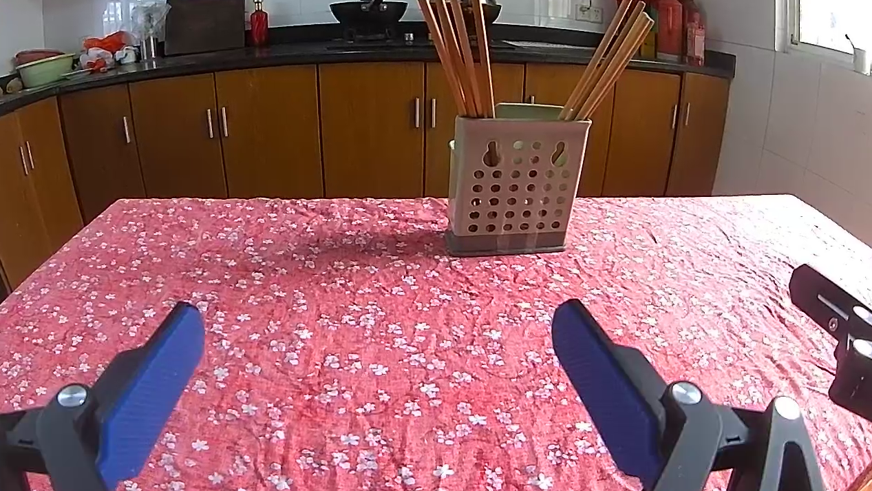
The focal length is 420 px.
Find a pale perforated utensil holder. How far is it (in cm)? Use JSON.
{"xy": [517, 164], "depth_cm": 38.7}
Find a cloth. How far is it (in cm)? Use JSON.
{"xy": [379, 440], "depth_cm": 22.3}
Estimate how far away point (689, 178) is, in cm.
168.0
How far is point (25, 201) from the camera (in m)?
1.197
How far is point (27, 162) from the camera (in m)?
1.213
